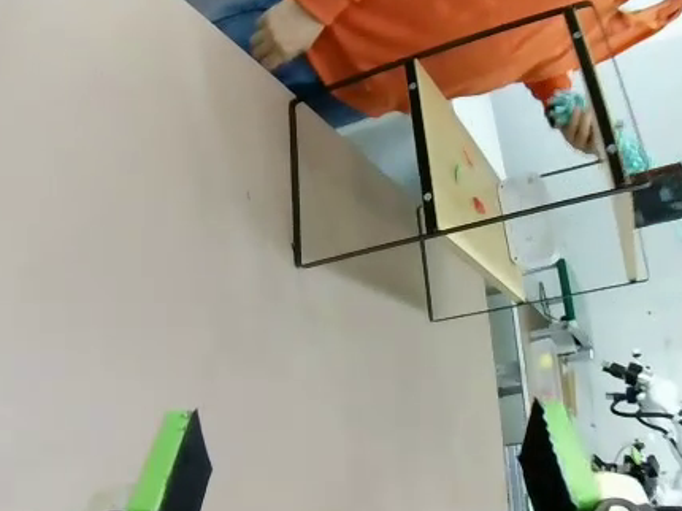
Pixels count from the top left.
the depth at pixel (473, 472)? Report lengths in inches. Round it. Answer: The camera is 39 in from pixel (473, 472).
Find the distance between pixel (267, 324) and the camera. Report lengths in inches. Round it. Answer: 21 in or so.
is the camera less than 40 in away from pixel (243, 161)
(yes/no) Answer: yes
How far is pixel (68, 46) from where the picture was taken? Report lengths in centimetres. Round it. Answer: It's 38 cm away.
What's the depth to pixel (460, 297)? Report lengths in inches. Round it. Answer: Pixel (460, 297) sits about 44 in away.
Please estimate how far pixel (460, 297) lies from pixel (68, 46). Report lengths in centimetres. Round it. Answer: It's about 89 cm.
